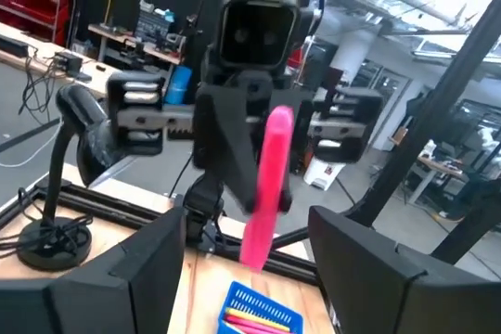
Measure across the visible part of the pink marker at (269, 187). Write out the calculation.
Actual size ~ 1.0 cm
Opposite edges: (257, 185), (280, 190)
Size in the image = sqrt((280 - 257)**2 + (190 - 185)**2) = 24 px
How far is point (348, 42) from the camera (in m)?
4.672
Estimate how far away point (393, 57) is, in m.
4.825
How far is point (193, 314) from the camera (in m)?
0.563
